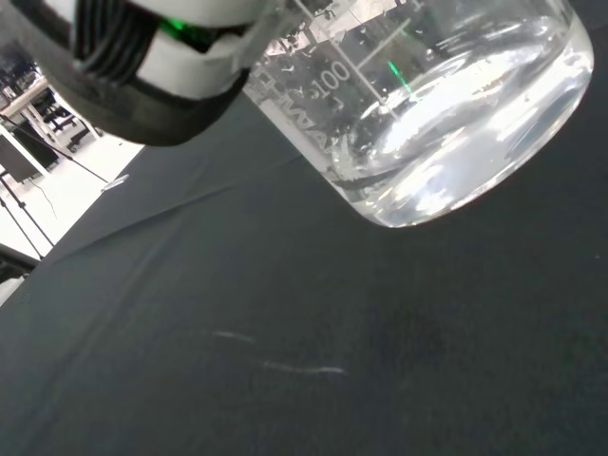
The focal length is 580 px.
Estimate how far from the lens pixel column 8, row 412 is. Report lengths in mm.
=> 436
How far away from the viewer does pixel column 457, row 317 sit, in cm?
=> 27
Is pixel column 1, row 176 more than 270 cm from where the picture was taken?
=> yes
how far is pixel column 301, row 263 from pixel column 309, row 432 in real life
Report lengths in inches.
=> 5
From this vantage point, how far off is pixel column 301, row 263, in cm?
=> 38
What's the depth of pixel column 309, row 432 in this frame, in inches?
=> 10
